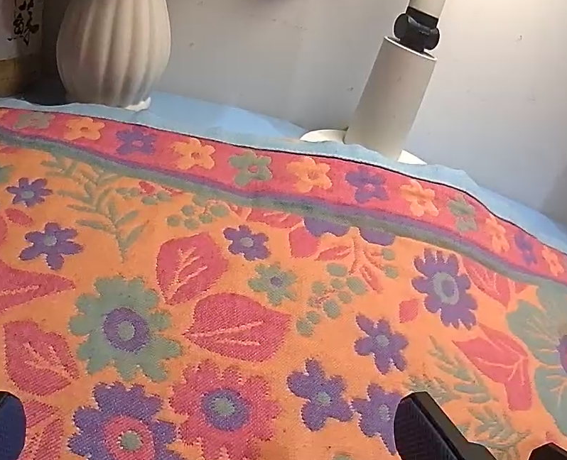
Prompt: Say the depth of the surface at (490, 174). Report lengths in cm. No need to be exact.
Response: 45 cm

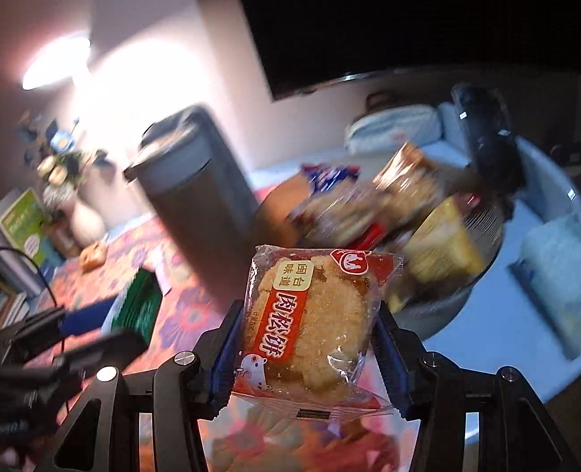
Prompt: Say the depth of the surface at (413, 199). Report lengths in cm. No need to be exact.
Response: 24 cm

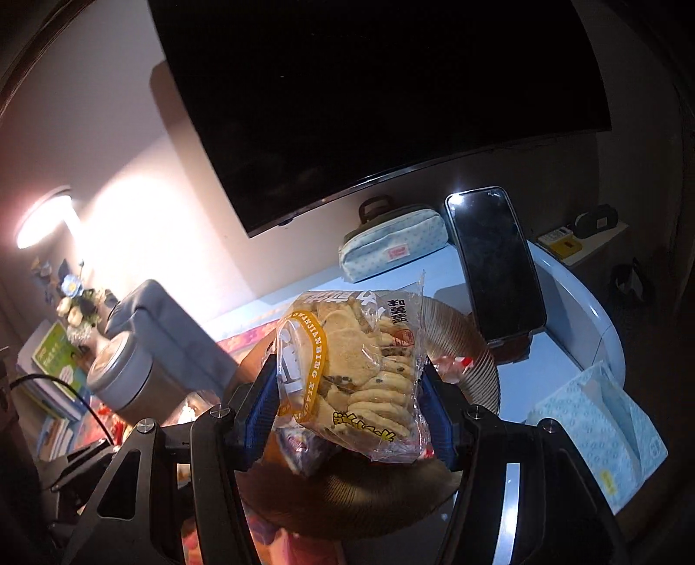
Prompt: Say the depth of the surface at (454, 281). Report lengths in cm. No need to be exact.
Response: 39 cm

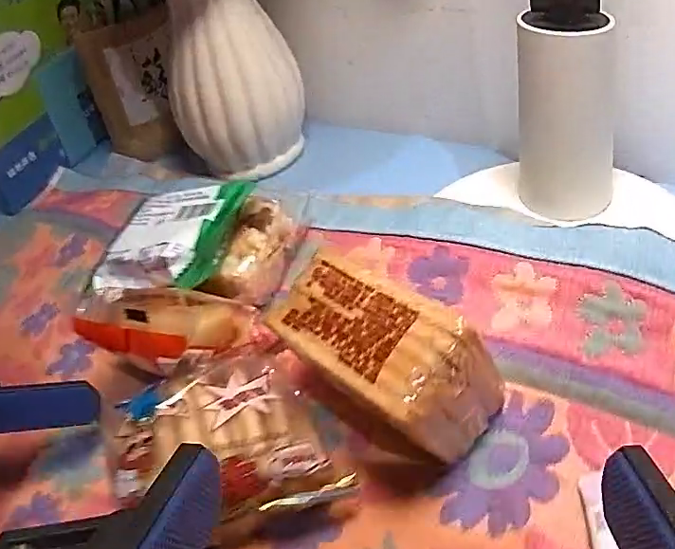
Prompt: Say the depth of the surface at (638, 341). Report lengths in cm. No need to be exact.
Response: 20 cm

